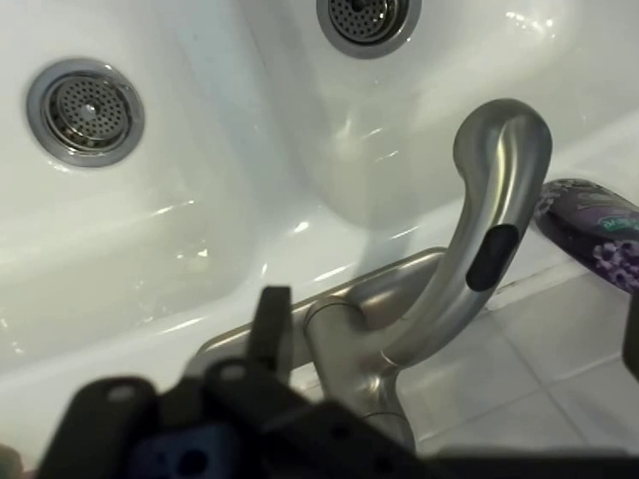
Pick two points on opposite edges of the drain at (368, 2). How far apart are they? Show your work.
Real span ≈ 11.2 cm
Opposite edges: (318, 2), (421, 2)
Span in pixels = 421 - 318 = 103 px
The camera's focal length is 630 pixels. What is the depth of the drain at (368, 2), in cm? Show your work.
Depth = focal length * real span / span in pixels = 630 * 11.2 / 103 = 68.5 cm
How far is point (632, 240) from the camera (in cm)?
45.6
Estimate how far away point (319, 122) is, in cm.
70.1
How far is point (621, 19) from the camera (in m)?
0.633
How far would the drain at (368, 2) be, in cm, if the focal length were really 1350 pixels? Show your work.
Depth = focal length * real span / span in pixels = 1350 * 11.2 / 103 = 146.8 cm
